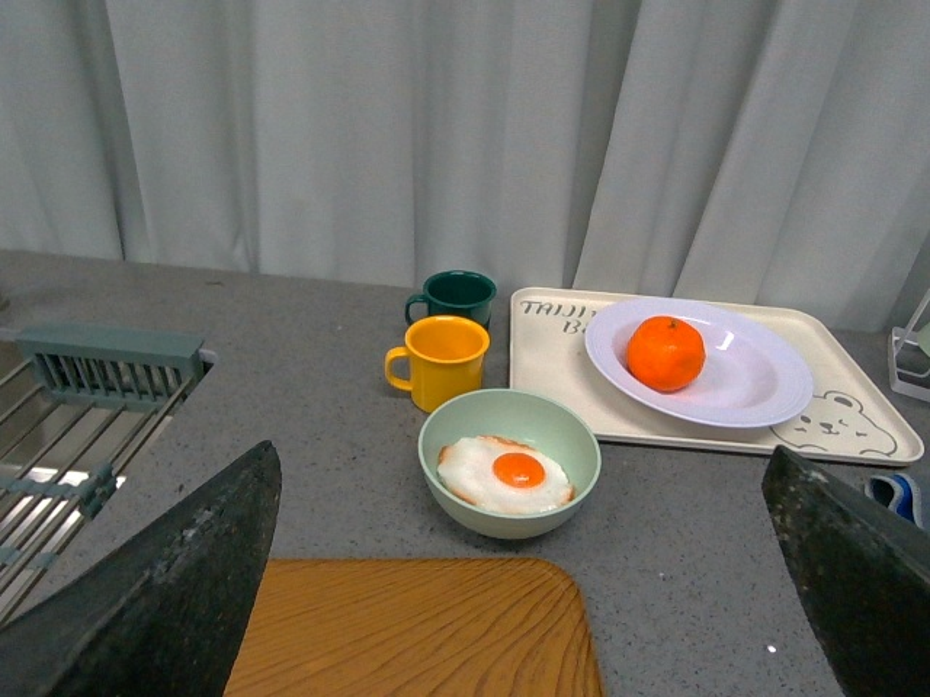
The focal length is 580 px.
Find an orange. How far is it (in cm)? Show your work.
Location: (666, 355)
Endpoints: (635, 333), (698, 375)
Apparent span = √((698 - 635)² + (375 - 333)²) = 76 px
True span ≈ 7.2 cm
Depth = focal length × true span / apparent span = 580 × 7.2 / 76 = 54.9 cm
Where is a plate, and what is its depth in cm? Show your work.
Location: (753, 384)
Endpoints: (588, 329), (812, 396)
Apparent span = √((812 - 588)² + (396 - 329)²) = 234 px
True span ≈ 22.6 cm
Depth = focal length × true span / apparent span = 580 × 22.6 / 234 = 56.0 cm
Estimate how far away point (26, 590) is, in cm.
40.3
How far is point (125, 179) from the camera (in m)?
0.734
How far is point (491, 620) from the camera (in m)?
0.359
